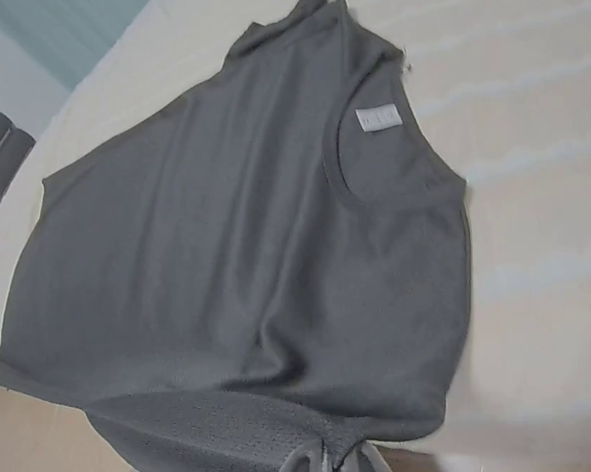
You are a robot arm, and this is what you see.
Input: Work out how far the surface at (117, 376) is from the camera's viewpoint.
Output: Estimated at 27.0 centimetres.
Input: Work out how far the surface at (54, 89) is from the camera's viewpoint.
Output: Estimated at 237.8 centimetres.
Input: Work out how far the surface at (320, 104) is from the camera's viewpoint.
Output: Estimated at 32.5 centimetres.
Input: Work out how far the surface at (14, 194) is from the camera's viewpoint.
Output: Estimated at 79.8 centimetres.
